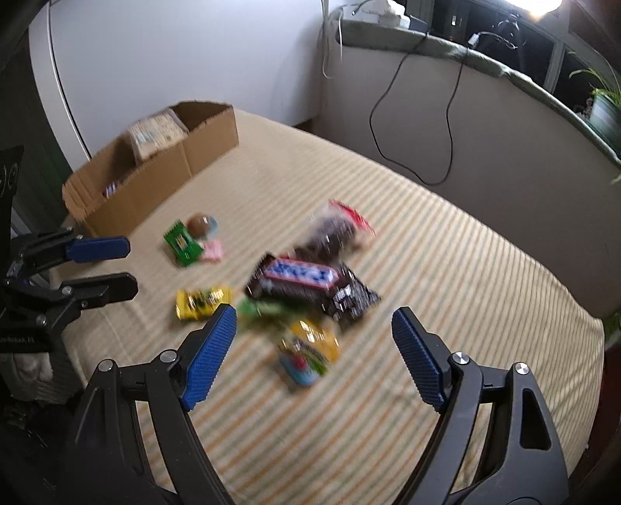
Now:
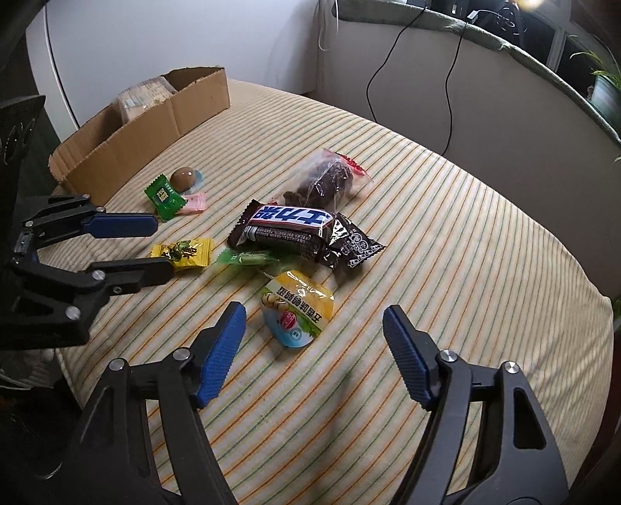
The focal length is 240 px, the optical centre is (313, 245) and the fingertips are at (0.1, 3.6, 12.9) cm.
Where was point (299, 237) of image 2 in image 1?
[309, 292]
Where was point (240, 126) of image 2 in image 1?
[249, 168]
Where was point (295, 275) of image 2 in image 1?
[305, 323]
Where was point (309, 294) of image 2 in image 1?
[317, 339]
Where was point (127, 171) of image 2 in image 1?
[142, 212]
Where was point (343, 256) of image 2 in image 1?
[346, 307]
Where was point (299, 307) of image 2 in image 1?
[309, 350]
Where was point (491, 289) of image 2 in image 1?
[477, 327]
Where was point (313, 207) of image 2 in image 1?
[320, 262]
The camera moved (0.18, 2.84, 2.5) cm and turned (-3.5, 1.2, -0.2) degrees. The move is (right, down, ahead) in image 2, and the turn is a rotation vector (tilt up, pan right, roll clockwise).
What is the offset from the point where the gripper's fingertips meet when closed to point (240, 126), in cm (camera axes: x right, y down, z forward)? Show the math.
In image 1: (249, 168)
Lens distortion: too large to triangulate
Estimated depth ≈ 25.8 cm
Right of the camera ≈ -9.1 cm
Down from the camera ≈ -14.6 cm
From the fingertips = (right, down, depth) − fingertips = (-9.1, -14.6, 25.8) − (0.1, 3.6, 12.9) = (-9.2, -18.2, 12.9) cm
Between the fingers? no
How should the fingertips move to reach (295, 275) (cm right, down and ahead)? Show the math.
In image 1: (305, 323)
Lens distortion: too large to triangulate
Estimated depth ≈ 13.8 cm
Right of the camera = (x − centre x) × depth ÷ focal length = (295 − 313) × 13.8 ÷ 240 = -1.0 cm
Down from the camera = (y − centre y) × depth ÷ focal length = (275 − 245) × 13.8 ÷ 240 = 1.7 cm
From the fingertips = (right, down, depth) − fingertips = (-1.0, 1.7, 13.8) − (0.1, 3.6, 12.9) = (-1.1, -1.9, 0.9) cm
Between the fingers? maybe
